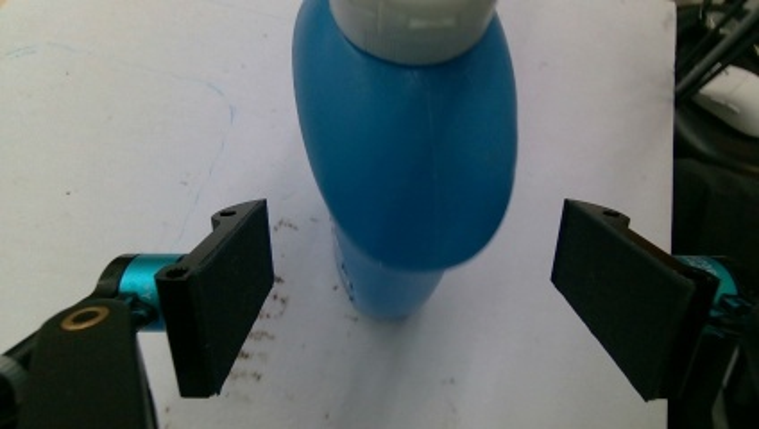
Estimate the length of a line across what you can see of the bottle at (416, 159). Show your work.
Physical size ≈ 4.8 cm
Edge pixels: (308, 159), (514, 159)
Apparent size = 514 - 308 = 206 px
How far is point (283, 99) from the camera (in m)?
0.274
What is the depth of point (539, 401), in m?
0.217
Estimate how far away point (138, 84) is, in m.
0.273
